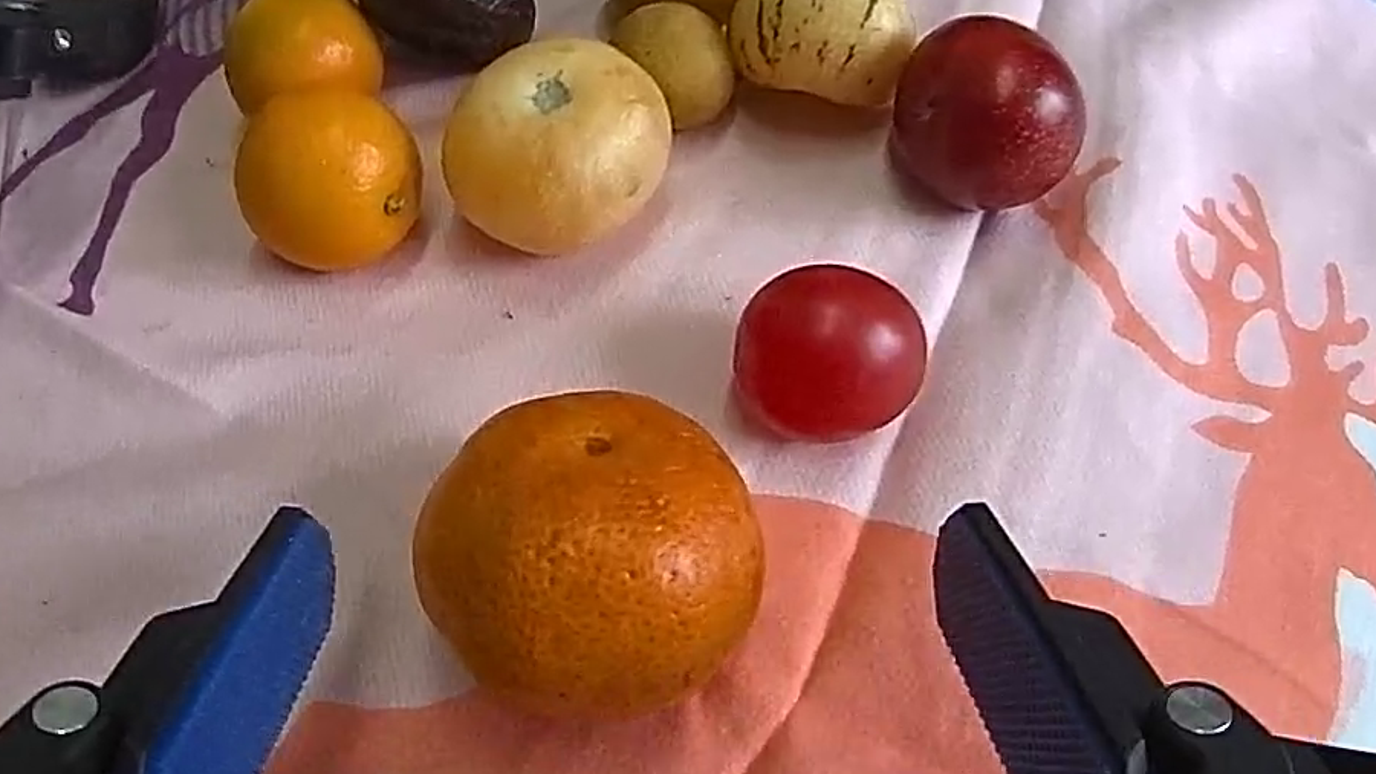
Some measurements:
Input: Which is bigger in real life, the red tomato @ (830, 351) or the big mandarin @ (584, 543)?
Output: The big mandarin
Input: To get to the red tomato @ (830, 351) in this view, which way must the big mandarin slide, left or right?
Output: Right
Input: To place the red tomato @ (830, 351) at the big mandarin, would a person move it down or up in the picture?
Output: Down
